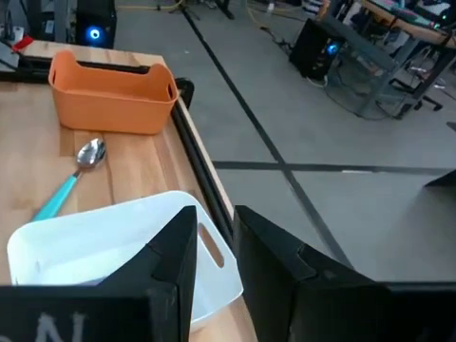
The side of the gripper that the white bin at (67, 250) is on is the left.
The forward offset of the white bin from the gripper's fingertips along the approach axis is 18.2 cm.
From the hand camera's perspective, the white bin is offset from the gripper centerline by 14.3 cm down.
